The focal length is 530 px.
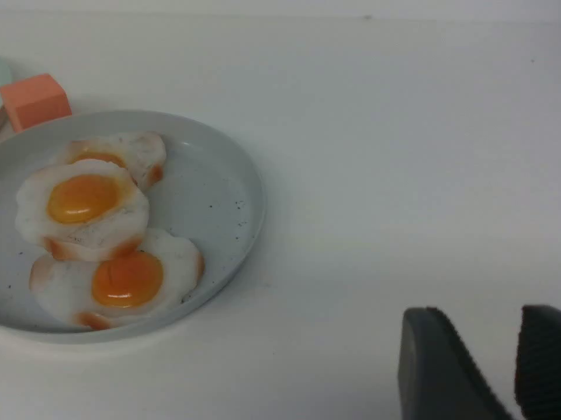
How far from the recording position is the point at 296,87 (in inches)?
17.61

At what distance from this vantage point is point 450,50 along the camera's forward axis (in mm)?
504

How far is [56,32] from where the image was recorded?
20.06 inches

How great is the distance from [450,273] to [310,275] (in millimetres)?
79

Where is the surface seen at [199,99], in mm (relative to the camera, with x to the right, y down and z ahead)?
(-65, -89, 429)

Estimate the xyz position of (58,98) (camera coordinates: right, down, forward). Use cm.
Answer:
(-14.9, -7.5, 35.7)

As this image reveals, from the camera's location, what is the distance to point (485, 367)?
0.847ft

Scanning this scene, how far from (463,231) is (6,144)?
0.970 feet

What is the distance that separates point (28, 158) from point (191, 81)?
15.4 centimetres

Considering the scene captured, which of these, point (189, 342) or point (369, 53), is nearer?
point (189, 342)

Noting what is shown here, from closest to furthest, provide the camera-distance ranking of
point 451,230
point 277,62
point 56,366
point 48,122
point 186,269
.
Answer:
point 56,366 → point 186,269 → point 451,230 → point 48,122 → point 277,62

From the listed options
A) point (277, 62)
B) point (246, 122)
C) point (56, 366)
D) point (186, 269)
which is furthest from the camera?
point (277, 62)

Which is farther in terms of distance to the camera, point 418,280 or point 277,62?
point 277,62

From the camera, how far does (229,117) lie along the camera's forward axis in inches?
16.18

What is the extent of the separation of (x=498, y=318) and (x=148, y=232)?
0.653ft

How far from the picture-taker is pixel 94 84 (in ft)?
1.449

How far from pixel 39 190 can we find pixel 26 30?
274 mm

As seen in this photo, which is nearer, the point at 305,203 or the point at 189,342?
the point at 189,342

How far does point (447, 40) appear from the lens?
519mm

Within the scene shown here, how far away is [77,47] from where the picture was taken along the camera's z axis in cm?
48.9

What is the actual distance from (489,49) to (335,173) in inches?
9.70

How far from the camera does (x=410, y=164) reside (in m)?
0.374

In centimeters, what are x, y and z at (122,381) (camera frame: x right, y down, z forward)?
(-7.4, 8.0, 24.5)
